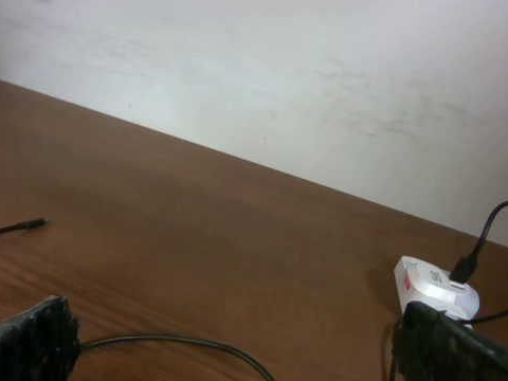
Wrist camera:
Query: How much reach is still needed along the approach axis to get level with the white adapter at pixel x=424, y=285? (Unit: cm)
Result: Approximately 19.6 cm
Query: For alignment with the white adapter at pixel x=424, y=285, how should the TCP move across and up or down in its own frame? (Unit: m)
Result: Right 0.181 m and down 0.154 m
